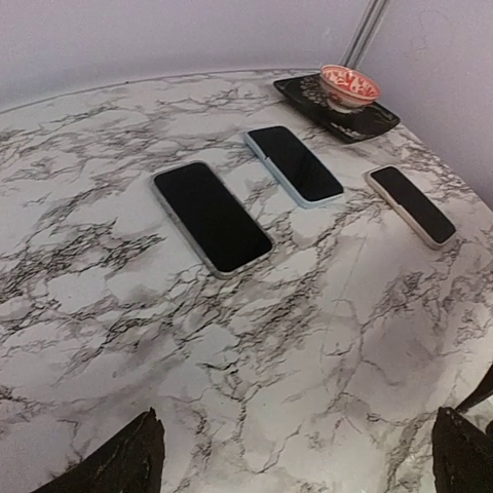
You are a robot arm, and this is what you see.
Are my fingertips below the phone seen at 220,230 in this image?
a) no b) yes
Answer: b
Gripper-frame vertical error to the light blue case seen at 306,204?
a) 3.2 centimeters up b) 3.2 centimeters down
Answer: b
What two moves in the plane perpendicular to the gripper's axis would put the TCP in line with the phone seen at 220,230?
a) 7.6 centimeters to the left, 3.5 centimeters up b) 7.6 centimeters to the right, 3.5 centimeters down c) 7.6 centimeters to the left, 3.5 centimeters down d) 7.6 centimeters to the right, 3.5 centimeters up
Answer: c
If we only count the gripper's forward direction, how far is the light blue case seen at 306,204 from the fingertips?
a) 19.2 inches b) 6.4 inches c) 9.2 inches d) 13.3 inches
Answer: d
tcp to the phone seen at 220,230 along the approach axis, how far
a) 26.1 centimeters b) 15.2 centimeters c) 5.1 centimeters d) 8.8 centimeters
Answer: a
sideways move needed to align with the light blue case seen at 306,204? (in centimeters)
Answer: 1.3 centimeters to the right.
